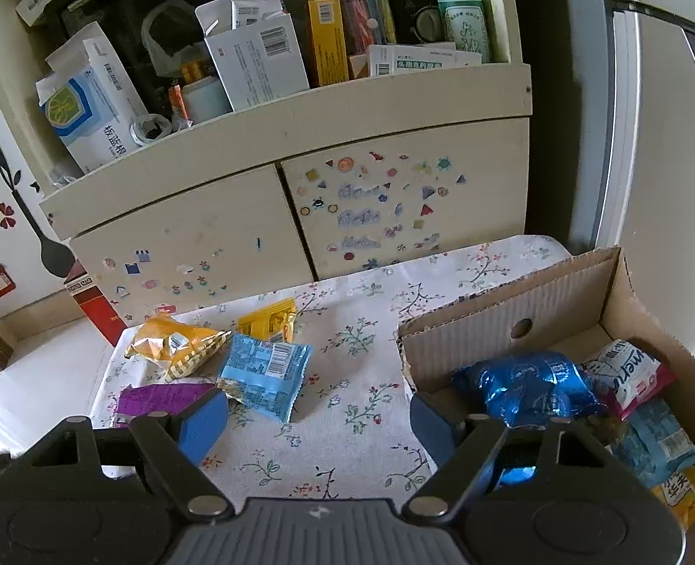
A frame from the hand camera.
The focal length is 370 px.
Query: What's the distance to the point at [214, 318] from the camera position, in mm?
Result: 415 mm.
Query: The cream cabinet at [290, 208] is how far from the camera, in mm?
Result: 374 mm.
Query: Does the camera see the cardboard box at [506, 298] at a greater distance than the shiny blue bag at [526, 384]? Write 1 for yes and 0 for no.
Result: 1
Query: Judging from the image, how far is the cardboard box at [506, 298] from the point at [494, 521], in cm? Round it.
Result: 20 cm.
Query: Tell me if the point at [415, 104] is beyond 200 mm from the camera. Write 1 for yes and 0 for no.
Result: 1
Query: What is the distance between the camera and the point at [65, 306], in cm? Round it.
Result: 95 cm.
